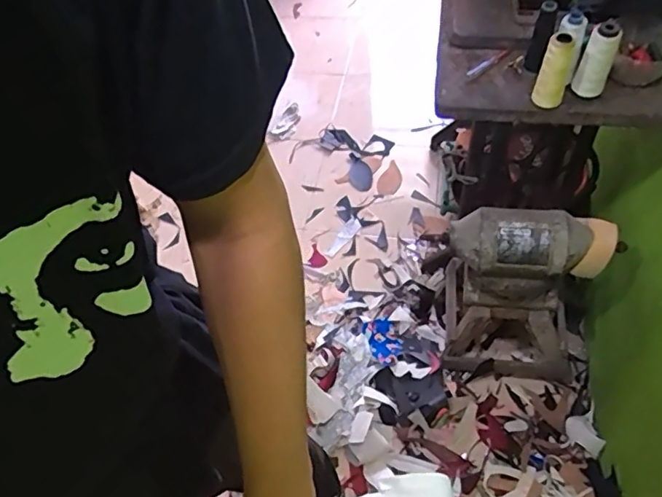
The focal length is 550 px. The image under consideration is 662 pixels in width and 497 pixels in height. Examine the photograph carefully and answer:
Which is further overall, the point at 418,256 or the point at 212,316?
the point at 418,256

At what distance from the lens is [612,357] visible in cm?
123.2

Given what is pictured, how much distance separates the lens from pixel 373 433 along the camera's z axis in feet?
4.309

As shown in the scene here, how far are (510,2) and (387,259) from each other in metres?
0.830

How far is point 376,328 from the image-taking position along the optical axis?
1.528m

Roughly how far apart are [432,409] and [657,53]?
86.6 centimetres

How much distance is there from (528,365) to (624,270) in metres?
0.321

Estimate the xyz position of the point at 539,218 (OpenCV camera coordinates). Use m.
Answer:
(0.390, -0.057, 1.028)

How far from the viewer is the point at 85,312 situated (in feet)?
0.937

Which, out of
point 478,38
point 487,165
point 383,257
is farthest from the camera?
point 383,257

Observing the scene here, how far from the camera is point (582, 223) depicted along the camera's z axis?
1.046m

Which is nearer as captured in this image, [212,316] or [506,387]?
[212,316]

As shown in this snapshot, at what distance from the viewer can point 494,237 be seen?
1015 mm

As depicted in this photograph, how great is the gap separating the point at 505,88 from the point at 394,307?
2.510 feet

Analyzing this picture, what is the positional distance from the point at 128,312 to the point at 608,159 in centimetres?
119.4

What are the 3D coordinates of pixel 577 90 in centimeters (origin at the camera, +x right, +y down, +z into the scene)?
(40.1, -25.6, 89.1)

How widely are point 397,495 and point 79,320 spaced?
0.376 m

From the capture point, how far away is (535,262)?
1013 millimetres

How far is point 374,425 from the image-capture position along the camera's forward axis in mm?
1334

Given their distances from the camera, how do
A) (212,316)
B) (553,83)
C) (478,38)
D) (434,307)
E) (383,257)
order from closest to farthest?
1. (212,316)
2. (553,83)
3. (478,38)
4. (434,307)
5. (383,257)

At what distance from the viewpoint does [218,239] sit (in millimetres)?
376

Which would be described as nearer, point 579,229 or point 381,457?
point 579,229

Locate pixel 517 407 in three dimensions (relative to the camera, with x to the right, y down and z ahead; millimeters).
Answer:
(457, 390, 1346)
